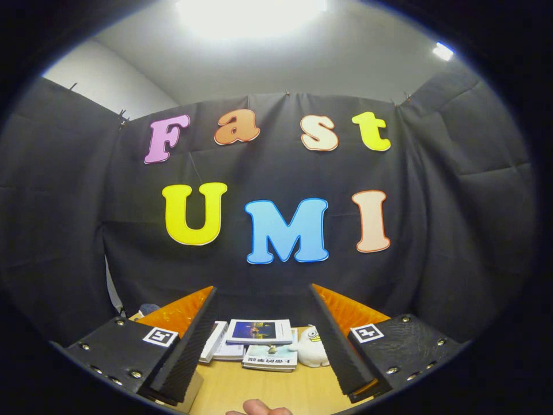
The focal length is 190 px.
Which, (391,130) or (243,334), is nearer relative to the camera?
(243,334)

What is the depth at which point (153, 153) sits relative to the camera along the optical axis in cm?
94.7

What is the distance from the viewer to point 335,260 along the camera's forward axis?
81.0 cm

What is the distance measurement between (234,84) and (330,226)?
196.3 cm

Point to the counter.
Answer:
[256,388]

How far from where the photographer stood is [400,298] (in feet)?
2.459

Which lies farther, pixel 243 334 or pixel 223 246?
pixel 223 246

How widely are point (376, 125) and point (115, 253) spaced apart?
1832 millimetres

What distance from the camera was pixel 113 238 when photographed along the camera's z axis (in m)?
0.849

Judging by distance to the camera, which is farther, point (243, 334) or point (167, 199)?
point (167, 199)

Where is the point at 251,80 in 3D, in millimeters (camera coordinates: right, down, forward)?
(-231, -1576, 1585)

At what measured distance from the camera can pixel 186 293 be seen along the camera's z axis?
80.2 cm

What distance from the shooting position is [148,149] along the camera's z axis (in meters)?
0.955

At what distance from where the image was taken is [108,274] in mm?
812

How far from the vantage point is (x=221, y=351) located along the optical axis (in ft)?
1.440

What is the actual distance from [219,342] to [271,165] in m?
0.903

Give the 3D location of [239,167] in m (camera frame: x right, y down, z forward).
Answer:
(-0.178, -0.229, 0.906)

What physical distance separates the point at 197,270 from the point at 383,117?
4.888 ft

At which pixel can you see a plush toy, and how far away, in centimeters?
(313,348), 41.1 centimeters
